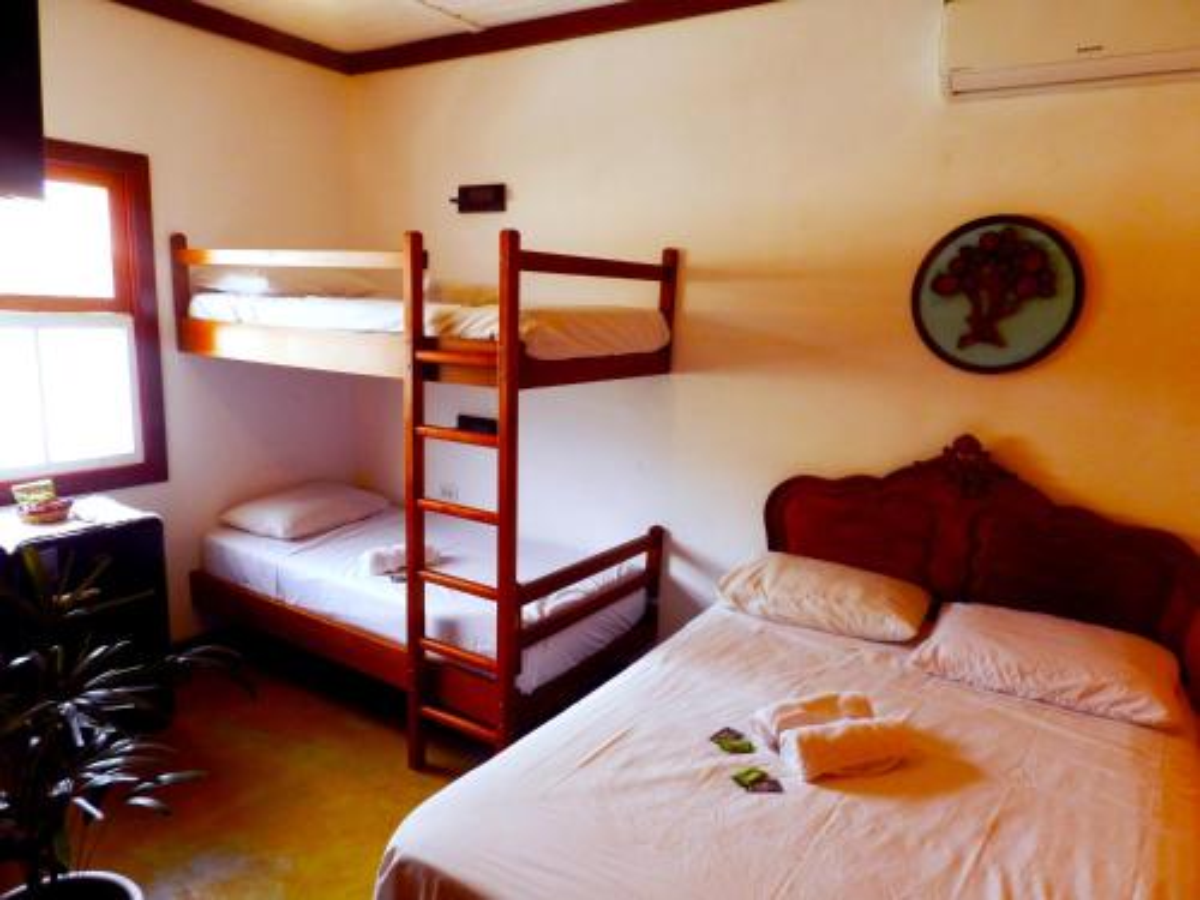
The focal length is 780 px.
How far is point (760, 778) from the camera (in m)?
1.70
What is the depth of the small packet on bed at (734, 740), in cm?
186.4
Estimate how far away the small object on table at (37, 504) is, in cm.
272.2
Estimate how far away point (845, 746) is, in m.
1.75
